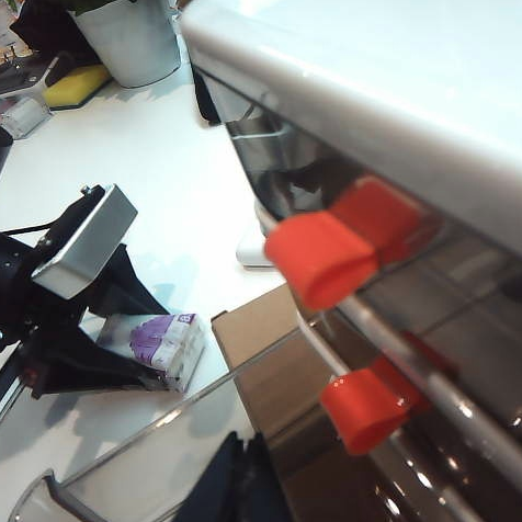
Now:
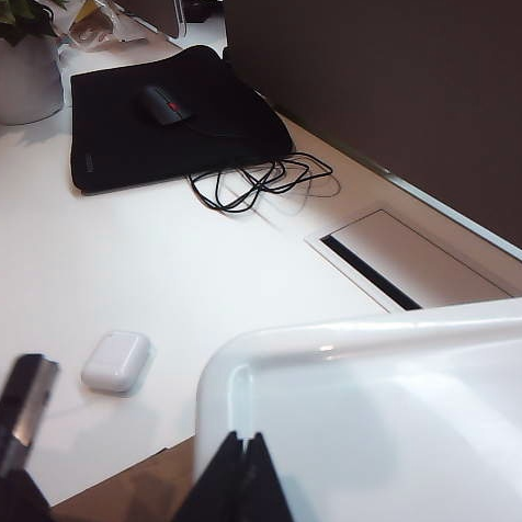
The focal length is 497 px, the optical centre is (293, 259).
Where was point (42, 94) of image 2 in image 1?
[162, 51]
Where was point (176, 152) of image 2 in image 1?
hidden
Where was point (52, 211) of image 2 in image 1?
[185, 142]
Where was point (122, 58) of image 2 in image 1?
hidden
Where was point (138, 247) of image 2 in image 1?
hidden
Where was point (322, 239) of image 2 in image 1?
hidden
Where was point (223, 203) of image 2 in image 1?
hidden
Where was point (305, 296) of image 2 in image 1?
hidden
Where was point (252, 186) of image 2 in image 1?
hidden
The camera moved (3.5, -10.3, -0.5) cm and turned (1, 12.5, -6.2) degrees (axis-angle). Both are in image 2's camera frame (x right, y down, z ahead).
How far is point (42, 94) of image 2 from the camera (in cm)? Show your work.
In image 1: (162, 51)
Lens distortion: small
With the camera's turn undone = (162, 51) rotated by (-1, -12.5, 6.2) degrees = (64, 25)
Disparity in y = 25 - 94 = -69 px
Pixels from centre = 25 - 259 = -234 px
Depth = (focal length · move down - pixels from centre · move ahead) / disparity = (497 · (-10.3) - (-234) · (-0.5)) / (-69) = (-5119.1 - 117) / (-69) = -5236.1 / (-69) = 75.9 cm
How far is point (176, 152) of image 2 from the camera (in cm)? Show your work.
In image 1: hidden, so can't triangulate
Estimated depth ≈ 66.4 cm
